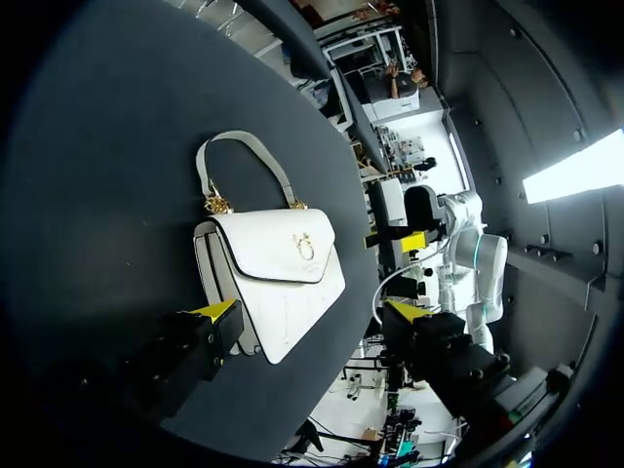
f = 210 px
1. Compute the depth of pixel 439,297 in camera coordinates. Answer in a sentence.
Pixel 439,297 lies at roughly 1.837 m from the camera.
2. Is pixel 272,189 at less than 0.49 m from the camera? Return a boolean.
true
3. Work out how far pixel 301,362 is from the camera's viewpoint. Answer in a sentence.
The camera is separated from pixel 301,362 by 0.270 m.
